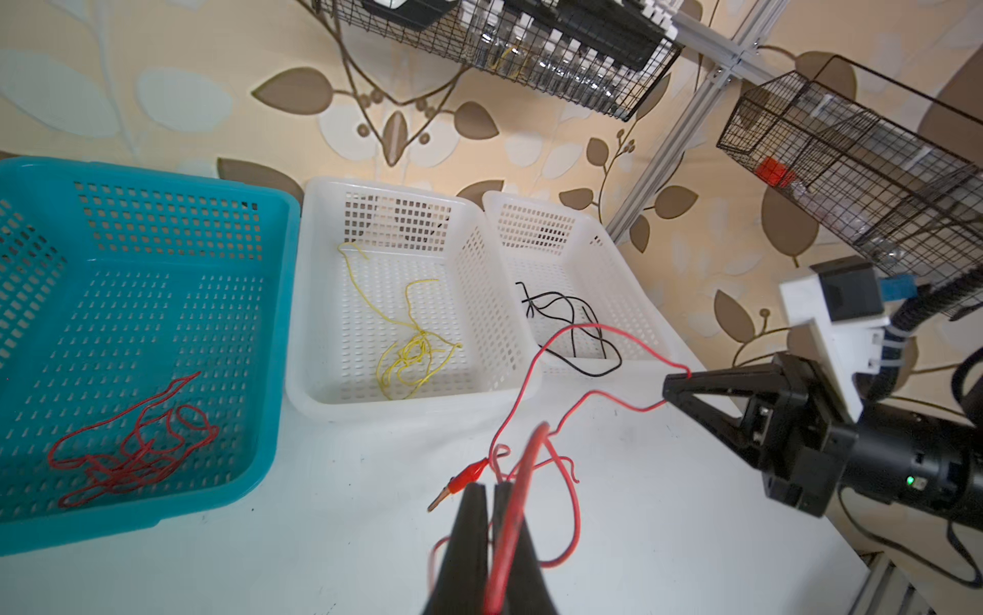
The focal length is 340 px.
How far back from the lens is the teal basket at (148, 263)? -> 16.6 in
I'm curious how wide the white plastic basket at (425, 236) is. -> 10.2 in
Can you measure the teal basket at (148, 263) to the white plastic basket at (425, 236)? -> 14.0 in
In this picture, how far from the camera is the white plastic basket at (425, 236)? -> 22.9 in
